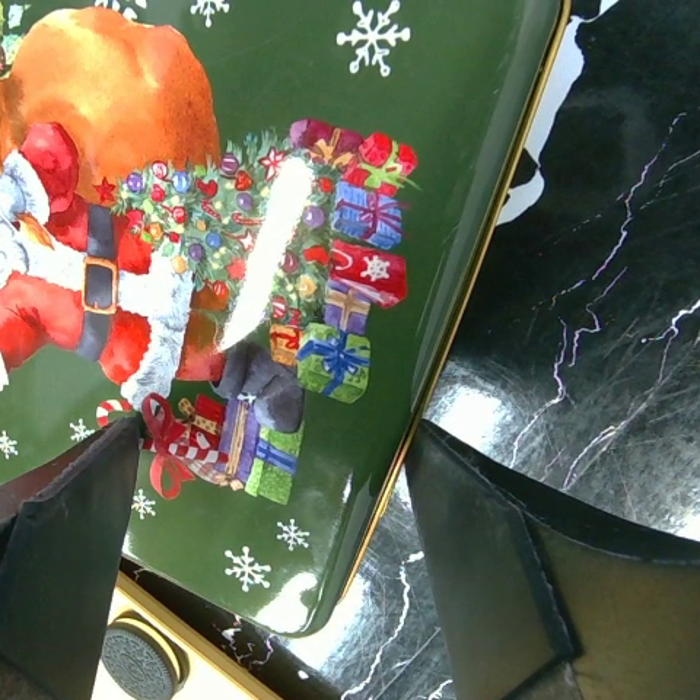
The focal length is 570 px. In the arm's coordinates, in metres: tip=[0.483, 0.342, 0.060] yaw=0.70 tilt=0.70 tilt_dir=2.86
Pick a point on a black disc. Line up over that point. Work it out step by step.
Black disc: pixel (136, 662)
Spot straight below the gripper: (270, 430)
Offset right in the picture ~ -0.093 m
Offset up in the picture ~ -0.156 m
Picture right, in the arm's axes = (cos(yaw), sin(yaw)) = (cos(0.70), sin(0.70)) = (0.765, 0.644)
Picture up, in the arm's axes = (-sin(yaw), cos(yaw)) = (-0.644, 0.765)
Move = offset right * picture right + offset up * picture up = -0.093 * (0.765, 0.644) + (-0.156) * (-0.644, 0.765) = (0.029, -0.179) m
Goal = tip + move = (0.483, 0.342) + (0.029, -0.179) = (0.512, 0.163) m
Distance to move = sqrt(0.029**2 + (-0.179)**2) = 0.181 m
Already lined up (within 0.02 m)? 0.181 >= 0.02, so no
